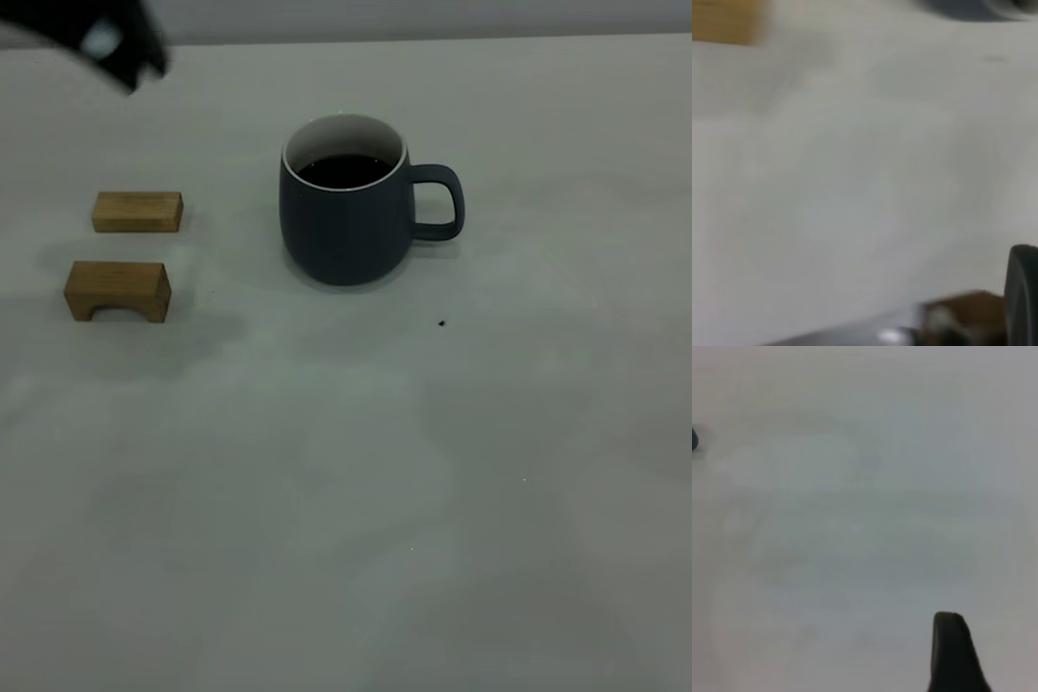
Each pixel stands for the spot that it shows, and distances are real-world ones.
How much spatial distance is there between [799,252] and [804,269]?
1.8 centimetres

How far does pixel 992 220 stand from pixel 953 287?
0.269 ft

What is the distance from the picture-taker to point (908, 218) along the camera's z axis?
39.2 cm

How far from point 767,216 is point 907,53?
0.16 meters

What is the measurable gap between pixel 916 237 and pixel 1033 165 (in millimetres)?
140

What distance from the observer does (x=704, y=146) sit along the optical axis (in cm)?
29.4

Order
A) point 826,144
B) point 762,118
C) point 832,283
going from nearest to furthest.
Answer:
point 762,118 < point 826,144 < point 832,283

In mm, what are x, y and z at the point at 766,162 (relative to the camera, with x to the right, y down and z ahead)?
(-69, -7, 316)

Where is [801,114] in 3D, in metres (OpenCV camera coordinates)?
(-0.044, -0.041, 0.313)

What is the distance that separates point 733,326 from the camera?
358 millimetres

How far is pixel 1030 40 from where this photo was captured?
0.37 meters

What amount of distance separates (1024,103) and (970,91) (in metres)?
0.07

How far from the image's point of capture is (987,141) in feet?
1.30

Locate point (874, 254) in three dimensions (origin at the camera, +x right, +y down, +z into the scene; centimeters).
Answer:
(0.9, 7.2, 39.2)

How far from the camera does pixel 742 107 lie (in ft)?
0.97

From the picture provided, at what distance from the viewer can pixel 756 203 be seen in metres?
0.33

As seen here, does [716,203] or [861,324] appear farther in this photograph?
[861,324]

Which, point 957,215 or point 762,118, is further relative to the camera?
point 957,215

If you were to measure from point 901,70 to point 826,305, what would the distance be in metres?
0.21

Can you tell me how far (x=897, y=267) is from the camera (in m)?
0.41

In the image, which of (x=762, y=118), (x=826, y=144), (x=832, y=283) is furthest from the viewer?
(x=832, y=283)

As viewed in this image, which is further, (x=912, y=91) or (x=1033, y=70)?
(x=1033, y=70)

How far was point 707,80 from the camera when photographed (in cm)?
28.0
